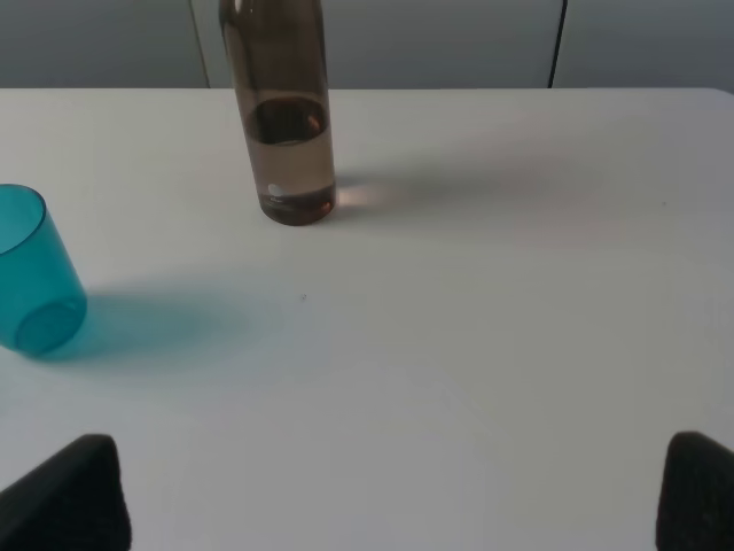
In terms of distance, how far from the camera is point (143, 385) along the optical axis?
1.483ft

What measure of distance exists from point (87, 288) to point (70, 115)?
0.215 meters

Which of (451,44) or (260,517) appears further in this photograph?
(451,44)

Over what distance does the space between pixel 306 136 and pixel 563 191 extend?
0.219 meters

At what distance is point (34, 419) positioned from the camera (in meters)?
0.438

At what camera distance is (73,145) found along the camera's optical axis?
61.3cm

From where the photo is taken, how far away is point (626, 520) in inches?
15.13

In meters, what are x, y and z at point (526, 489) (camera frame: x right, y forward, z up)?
(0.089, 0.397, -0.120)

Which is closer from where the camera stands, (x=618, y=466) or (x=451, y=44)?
(x=618, y=466)

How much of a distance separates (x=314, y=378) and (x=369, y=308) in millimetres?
69

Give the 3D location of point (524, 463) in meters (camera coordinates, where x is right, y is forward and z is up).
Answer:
(0.090, 0.408, -0.108)

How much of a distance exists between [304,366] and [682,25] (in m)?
0.580

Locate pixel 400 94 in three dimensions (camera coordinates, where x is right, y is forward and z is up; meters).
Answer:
(0.030, 0.664, 0.173)

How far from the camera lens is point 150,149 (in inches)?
24.01

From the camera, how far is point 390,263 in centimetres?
52.1

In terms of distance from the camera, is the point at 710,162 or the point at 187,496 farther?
the point at 710,162

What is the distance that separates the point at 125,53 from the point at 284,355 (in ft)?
1.699

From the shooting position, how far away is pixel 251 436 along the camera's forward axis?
1.392 feet

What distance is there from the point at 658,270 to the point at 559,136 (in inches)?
6.55

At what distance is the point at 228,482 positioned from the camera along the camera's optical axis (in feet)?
1.327

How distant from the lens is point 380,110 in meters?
0.648
